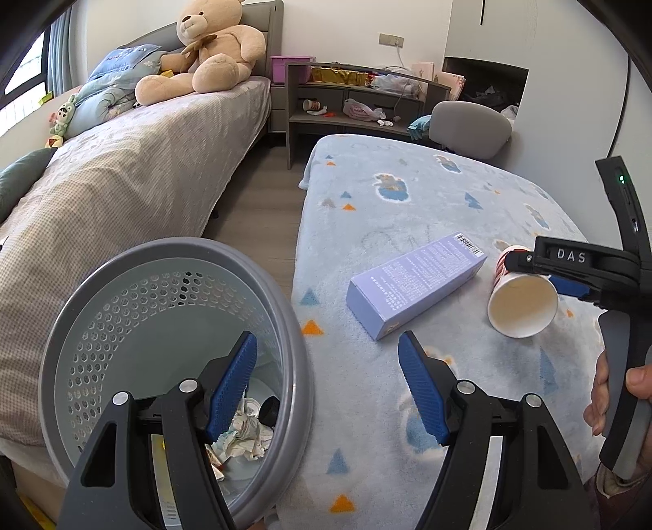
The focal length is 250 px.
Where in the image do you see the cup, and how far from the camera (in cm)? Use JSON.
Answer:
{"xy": [523, 303], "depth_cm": 18.1}

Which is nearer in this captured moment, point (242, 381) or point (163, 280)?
point (242, 381)

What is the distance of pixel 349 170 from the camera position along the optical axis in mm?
372

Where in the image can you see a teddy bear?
(208,48)

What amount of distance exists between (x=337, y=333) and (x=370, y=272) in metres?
0.054

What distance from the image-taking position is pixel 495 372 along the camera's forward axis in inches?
6.77

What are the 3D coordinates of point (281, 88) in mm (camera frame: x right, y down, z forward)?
(-269, -1117, 1148)

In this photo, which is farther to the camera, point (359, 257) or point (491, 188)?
point (491, 188)

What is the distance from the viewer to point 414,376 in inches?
3.69

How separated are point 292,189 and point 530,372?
3.789 feet

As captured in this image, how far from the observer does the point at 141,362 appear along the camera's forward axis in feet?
0.809

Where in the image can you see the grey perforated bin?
(82, 326)

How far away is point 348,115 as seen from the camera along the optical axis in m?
1.145

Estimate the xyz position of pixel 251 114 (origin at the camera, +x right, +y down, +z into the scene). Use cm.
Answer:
(-37.5, -80.6, 100.3)

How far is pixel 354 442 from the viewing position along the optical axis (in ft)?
0.452

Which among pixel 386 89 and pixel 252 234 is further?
pixel 386 89

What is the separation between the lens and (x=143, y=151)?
15.69 inches

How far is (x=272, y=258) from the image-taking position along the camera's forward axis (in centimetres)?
84.3

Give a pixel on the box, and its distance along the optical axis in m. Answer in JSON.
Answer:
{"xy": [415, 285], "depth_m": 0.187}

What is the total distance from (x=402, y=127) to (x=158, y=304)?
1.328 metres

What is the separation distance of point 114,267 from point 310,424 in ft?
0.785
